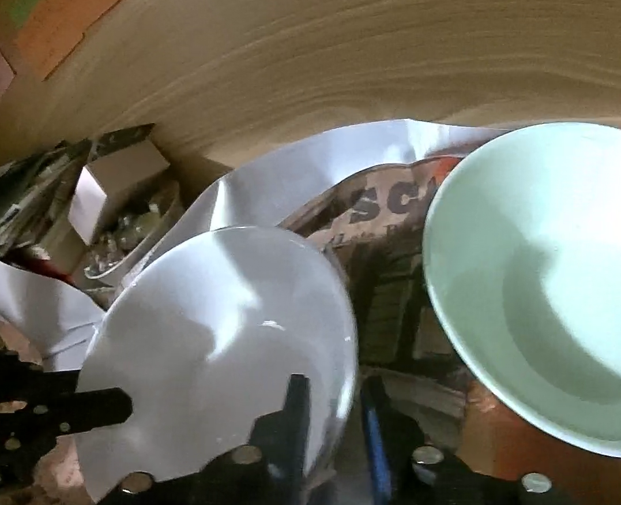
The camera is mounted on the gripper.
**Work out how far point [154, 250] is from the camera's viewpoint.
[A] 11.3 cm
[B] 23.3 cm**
B

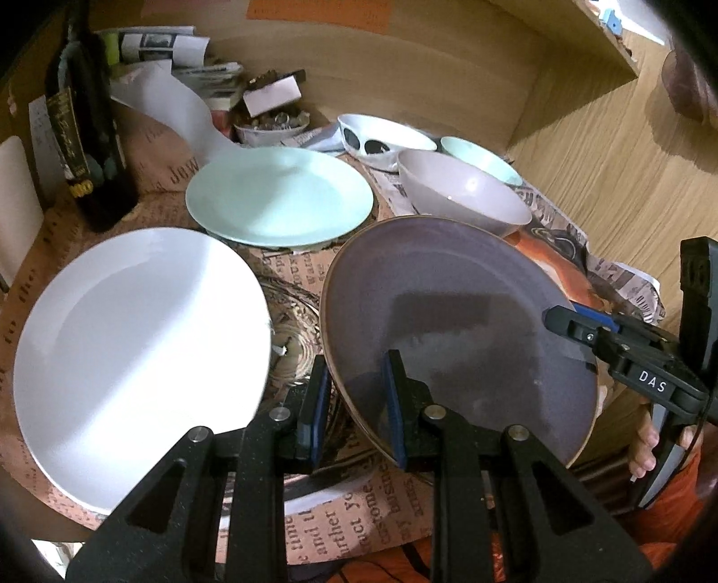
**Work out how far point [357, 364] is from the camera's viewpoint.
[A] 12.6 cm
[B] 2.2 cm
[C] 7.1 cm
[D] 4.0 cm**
A

